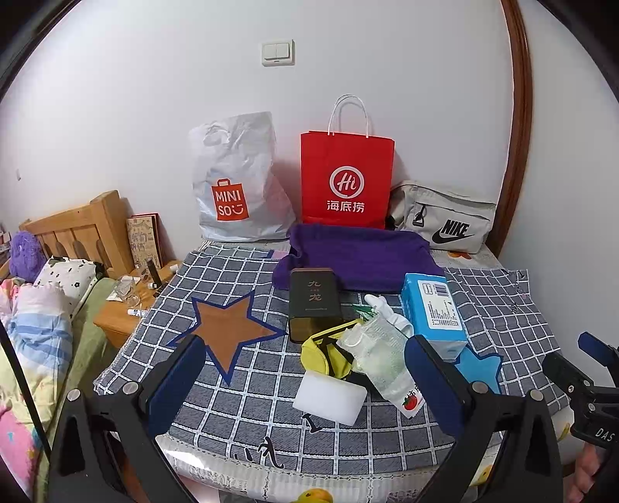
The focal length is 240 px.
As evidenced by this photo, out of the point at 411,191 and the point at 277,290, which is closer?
the point at 277,290

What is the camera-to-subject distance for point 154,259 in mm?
795

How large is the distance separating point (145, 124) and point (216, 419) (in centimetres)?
87.1

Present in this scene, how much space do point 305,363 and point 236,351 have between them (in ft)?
0.384

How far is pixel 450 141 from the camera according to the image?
1.821 ft

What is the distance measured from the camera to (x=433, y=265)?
500 mm

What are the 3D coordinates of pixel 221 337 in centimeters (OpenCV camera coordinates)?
(-14.0, 11.4, 37.0)

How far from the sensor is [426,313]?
342 mm

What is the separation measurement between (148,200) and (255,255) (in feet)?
1.814

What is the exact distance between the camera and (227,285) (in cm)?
47.9

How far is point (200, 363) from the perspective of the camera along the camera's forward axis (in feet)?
0.318

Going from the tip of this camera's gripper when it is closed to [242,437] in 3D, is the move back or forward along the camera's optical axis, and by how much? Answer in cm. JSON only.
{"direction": "forward", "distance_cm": 10.3}

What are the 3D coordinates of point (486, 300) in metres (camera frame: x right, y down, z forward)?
(0.427, 0.073, 0.438)

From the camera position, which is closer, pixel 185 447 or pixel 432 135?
pixel 185 447

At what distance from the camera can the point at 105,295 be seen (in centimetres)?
72.0

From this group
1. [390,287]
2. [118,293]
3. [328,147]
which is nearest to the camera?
[390,287]

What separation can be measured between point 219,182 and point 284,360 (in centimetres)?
40.3

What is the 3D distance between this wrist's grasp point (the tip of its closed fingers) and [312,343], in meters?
0.180

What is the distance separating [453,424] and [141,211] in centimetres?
102.5

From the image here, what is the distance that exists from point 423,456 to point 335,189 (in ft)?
1.897

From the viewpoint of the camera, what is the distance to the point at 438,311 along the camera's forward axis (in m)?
0.344

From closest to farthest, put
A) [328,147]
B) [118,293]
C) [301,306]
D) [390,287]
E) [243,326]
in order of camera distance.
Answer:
[301,306] → [243,326] → [390,287] → [328,147] → [118,293]

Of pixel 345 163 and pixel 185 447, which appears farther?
pixel 345 163

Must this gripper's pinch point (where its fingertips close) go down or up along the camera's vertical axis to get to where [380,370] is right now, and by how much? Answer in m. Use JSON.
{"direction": "down", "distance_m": 0.095}

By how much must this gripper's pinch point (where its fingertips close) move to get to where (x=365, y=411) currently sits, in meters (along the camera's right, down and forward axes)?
(0.082, 0.158, 0.143)

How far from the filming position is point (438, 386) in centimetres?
7.3

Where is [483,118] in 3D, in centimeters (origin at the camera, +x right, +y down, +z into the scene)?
(57.3, -48.5, 48.3)
